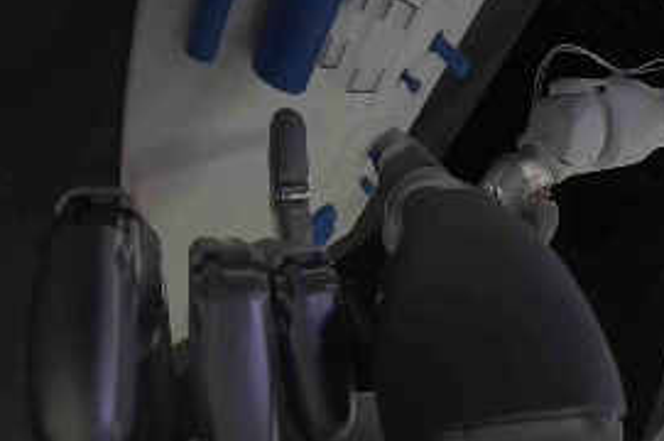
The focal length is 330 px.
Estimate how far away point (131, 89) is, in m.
0.118
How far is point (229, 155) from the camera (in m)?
0.194
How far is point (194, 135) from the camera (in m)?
0.164
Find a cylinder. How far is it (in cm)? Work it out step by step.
Position in the image: (295, 18)
Edges: (268, 2), (329, 29)
Size in the image = √((329 - 268)² + (29 - 2)²) = 67 px
Physical size ≈ 3.1 cm
Distance from the camera = focal length × physical size / size in the image = 330 × 3.1 / 67 = 15.3 cm
